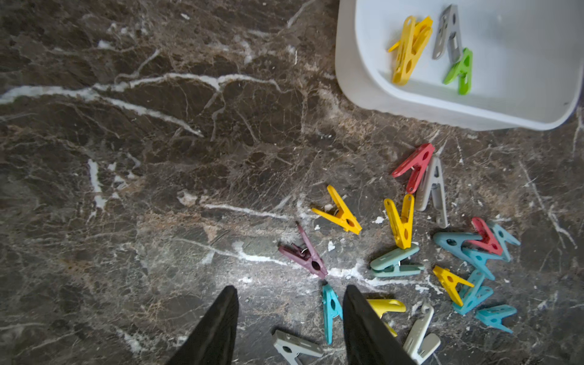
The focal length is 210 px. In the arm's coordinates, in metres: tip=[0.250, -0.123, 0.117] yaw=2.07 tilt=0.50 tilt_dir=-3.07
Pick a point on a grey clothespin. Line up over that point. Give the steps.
Grey clothespin: pixel (432, 183)
Spot straight below the gripper: (264, 234)
Offset right in the picture ~ 0.186 m
Offset up in the picture ~ 0.047 m
Picture right, in the arm's axes = (cos(yaw), sin(yaw)) = (cos(2.07), sin(2.07)) = (-0.479, 0.878)
Picture up, in the arm's axes = (-sin(yaw), cos(yaw)) = (-0.878, -0.479)
Move = offset right * picture right + offset up * picture up = 0.186 * (-0.479, 0.878) + 0.047 * (-0.878, -0.479) = (-0.130, 0.141) m
New position = tip + move = (0.250, -0.123) + (-0.130, 0.141) = (0.120, 0.018) m
Distance to move = sqrt((-0.130)**2 + 0.141**2) = 0.192 m
Lined up already (within 0.02 m)? 0.192 >= 0.02, so no
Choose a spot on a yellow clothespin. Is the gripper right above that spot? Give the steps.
Yellow clothespin: pixel (345, 219)
Spot straight below the gripper: (264, 234)
Offset right in the picture ~ 0.082 m
Offset up in the picture ~ 0.012 m
Picture right, in the arm's axes = (cos(yaw), sin(yaw)) = (cos(2.07), sin(2.07)) = (-0.479, 0.878)
Picture up, in the arm's axes = (-sin(yaw), cos(yaw)) = (-0.878, -0.479)
Move = offset right * picture right + offset up * picture up = 0.082 * (-0.479, 0.878) + 0.012 * (-0.878, -0.479) = (-0.050, 0.066) m
New position = tip + move = (0.250, -0.123) + (-0.050, 0.066) = (0.200, -0.057) m
Distance to move = sqrt((-0.050)**2 + 0.066**2) = 0.083 m
Lined up (within 0.02 m)? 0.083 >= 0.02, so no
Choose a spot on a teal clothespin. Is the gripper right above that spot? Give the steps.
Teal clothespin: pixel (489, 316)
Spot straight below the gripper: (264, 234)
Offset right in the picture ~ 0.285 m
Offset up in the picture ~ -0.113 m
Picture right, in the arm's axes = (cos(yaw), sin(yaw)) = (cos(2.07), sin(2.07)) = (-0.479, 0.878)
Picture up, in the arm's axes = (-sin(yaw), cos(yaw)) = (-0.878, -0.479)
Move = offset right * picture right + offset up * picture up = 0.285 * (-0.479, 0.878) + (-0.113) * (-0.878, -0.479) = (-0.037, 0.304) m
New position = tip + move = (0.250, -0.123) + (-0.037, 0.304) = (0.213, 0.181) m
Distance to move = sqrt((-0.037)**2 + 0.304**2) = 0.306 m
Lined up (within 0.02 m)? 0.306 >= 0.02, so no
